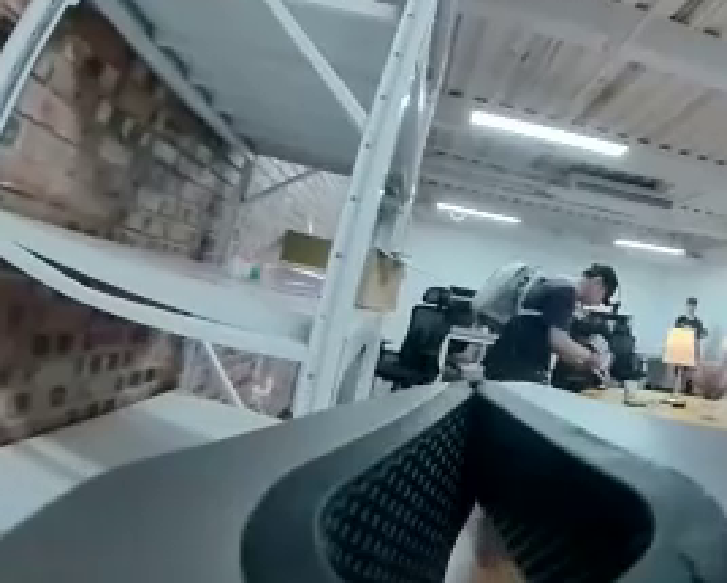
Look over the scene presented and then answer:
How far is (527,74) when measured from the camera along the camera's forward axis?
2.730 m

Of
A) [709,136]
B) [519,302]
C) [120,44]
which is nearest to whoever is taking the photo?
[120,44]

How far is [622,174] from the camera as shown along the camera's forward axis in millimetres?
4077

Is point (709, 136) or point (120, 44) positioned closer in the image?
point (120, 44)

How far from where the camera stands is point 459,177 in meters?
4.811

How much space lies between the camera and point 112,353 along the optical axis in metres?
1.067

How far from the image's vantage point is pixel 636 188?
4103 mm

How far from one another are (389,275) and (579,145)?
7.307ft

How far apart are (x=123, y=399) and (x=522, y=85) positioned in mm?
3313

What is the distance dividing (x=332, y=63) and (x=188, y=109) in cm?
60.6

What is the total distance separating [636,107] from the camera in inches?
104.20

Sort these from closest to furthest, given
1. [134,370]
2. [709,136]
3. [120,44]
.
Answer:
[120,44]
[134,370]
[709,136]

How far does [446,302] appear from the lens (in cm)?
389.6

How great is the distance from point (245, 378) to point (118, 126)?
1535 millimetres

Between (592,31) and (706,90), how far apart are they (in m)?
1.358

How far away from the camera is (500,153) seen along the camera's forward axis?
4343 millimetres

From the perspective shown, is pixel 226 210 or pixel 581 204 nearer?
pixel 226 210

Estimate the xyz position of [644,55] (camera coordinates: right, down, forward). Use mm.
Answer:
(1575, -1289, 1693)

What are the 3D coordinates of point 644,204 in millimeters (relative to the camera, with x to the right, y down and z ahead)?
(3326, -887, 4096)

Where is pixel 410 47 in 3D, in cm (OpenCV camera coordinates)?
(4.4, -27.9, 41.7)

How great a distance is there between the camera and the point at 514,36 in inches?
90.96

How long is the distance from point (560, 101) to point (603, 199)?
1.794m

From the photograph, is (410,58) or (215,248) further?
(215,248)
